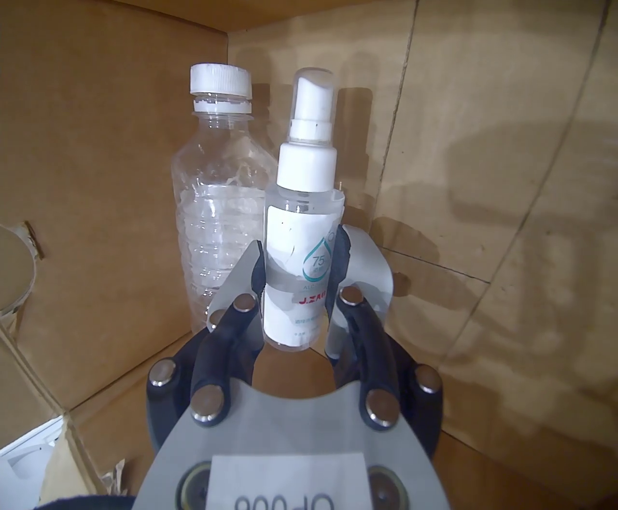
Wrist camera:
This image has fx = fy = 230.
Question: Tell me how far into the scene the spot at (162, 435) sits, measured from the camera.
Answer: 5.4 centimetres.

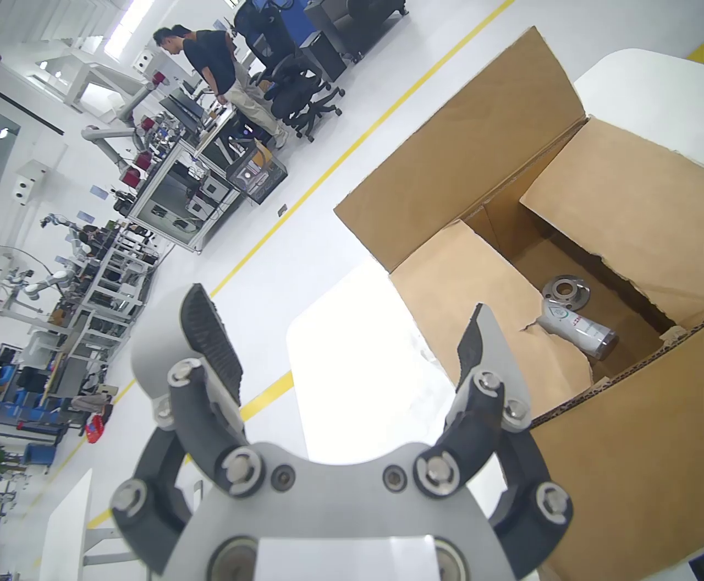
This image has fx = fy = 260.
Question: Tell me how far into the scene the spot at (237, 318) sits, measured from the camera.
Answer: 215.8 centimetres.

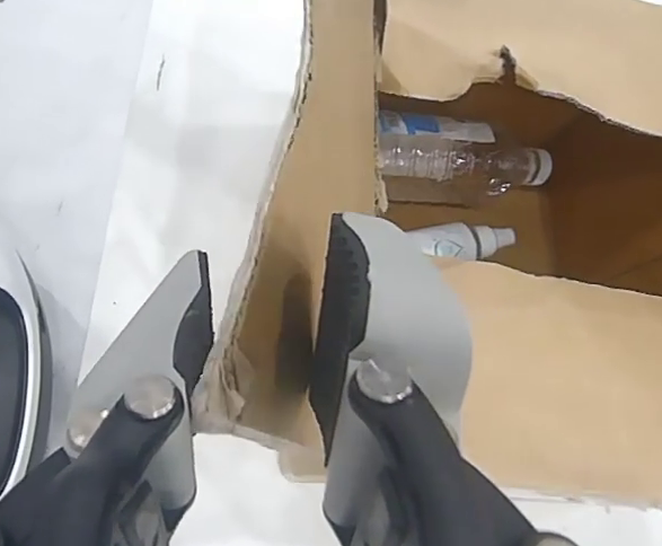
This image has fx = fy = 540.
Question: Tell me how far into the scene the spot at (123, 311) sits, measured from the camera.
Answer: 35.2 centimetres.

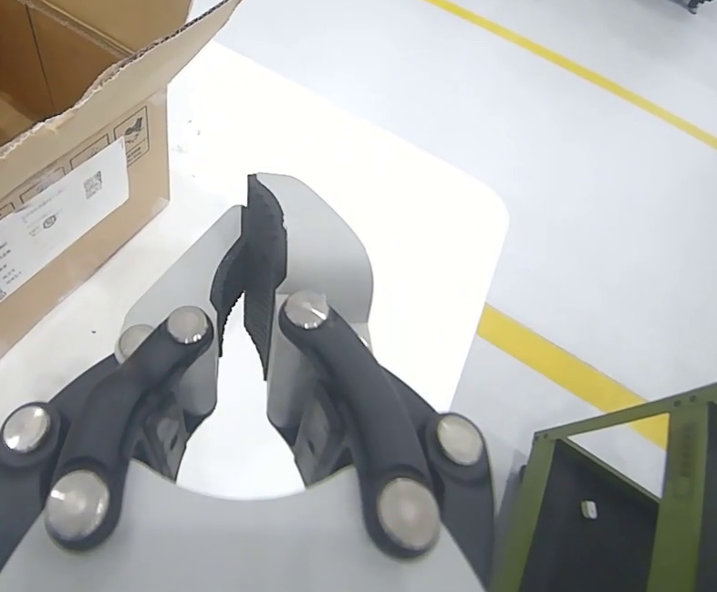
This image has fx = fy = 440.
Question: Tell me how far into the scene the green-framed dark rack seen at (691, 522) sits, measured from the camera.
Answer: 66.1 centimetres.

